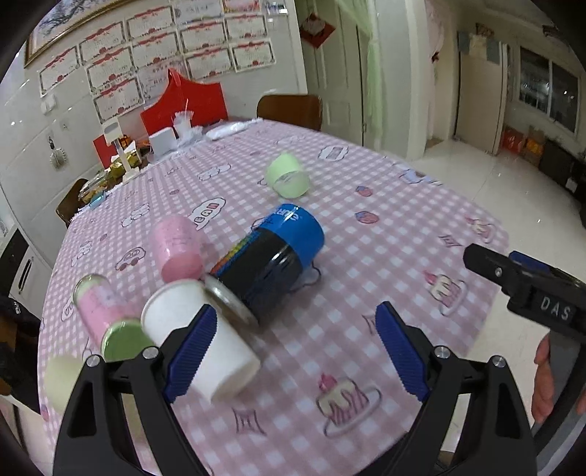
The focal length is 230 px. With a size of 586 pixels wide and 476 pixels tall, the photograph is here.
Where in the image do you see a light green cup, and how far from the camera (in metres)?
[289,176], 0.314 metres

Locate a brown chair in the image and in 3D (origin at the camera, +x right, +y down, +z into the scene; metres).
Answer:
[289,110], at (-0.023, -0.551, 0.805)

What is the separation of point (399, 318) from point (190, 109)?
3.688 feet

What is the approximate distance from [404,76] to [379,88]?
297 mm

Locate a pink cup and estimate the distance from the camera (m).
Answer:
[178,247], 0.219 m

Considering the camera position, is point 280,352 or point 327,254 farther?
point 327,254

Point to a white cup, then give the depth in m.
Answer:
[229, 361], 0.133 m

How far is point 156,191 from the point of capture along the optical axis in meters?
0.461

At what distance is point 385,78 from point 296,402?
2.383m

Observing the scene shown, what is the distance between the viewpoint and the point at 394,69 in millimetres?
1447

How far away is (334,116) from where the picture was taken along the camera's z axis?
6.851 ft

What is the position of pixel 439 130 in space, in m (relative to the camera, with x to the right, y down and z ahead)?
(1.991, -1.588, 2.354)

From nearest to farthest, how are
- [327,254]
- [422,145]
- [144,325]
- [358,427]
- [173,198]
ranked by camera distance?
[358,427] < [144,325] < [327,254] < [173,198] < [422,145]

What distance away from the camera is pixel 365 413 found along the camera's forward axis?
13.3 cm

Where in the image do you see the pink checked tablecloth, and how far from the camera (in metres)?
[352,264], 0.241 metres

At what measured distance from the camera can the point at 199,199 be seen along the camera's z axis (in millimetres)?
389

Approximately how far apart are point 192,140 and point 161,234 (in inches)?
23.88

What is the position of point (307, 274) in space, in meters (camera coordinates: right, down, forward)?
(0.013, 0.031, 0.239)

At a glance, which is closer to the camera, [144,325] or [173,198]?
[144,325]

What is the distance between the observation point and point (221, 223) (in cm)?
32.6

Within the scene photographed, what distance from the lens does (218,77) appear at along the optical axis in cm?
96.9

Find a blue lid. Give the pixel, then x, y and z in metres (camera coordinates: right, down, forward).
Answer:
(298, 230), at (0.002, -0.013, 0.201)

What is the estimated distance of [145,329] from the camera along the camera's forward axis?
14.9cm
